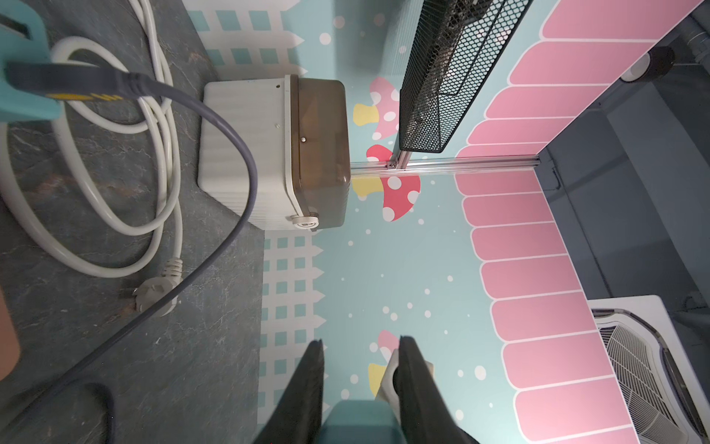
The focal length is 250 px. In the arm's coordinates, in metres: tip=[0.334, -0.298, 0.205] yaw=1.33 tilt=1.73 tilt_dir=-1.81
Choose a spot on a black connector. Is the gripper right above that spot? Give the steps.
Black connector: at (72, 85)
Going straight down, the gripper lands: left of the image
Gap right in the image ≈ -0.054 m (measured parallel to the ground, though from here the point appears right of the landing spot)
Gap up in the image ≈ -0.087 m
Image right, in the arm's axes = (cos(yaw), sin(yaw)) = (cos(1.33), sin(1.33)) = (0.238, 0.971)
Image up, in the arm's axes = (-sin(yaw), cos(yaw)) = (-0.971, 0.238)
Move = gap right × image right + gap up × image up = -0.054 × (0.238, 0.971) + (-0.087) × (-0.971, 0.238) = (0.072, -0.073) m
Target = tip + move = (0.334, -0.298) + (0.072, -0.073) = (0.406, -0.371) m
Distance to move = √(0.072² + (-0.073)²) = 0.103 m
Lined up (within 0.02 m)? 0.103 ≥ 0.02, so no
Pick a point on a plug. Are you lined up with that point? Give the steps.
Plug: at (154, 289)
Going straight down, the gripper lands: left of the image
Gap right in the image ≈ -0.135 m (measured parallel to the ground, though from here the point appears right of the landing spot)
Gap up in the image ≈ 0.065 m
Image right, in the arm's axes = (cos(yaw), sin(yaw)) = (cos(1.33), sin(1.33)) = (0.238, 0.971)
Image up, in the arm's axes = (-sin(yaw), cos(yaw)) = (-0.971, 0.238)
Move = gap right × image right + gap up × image up = -0.135 × (0.238, 0.971) + 0.065 × (-0.971, 0.238) = (-0.095, -0.116) m
Target = tip + move = (0.334, -0.298) + (-0.095, -0.116) = (0.239, -0.414) m
Distance to move = √((-0.095)² + (-0.116)²) = 0.150 m
Lined up (within 0.02 m)? 0.150 ≥ 0.02, so no
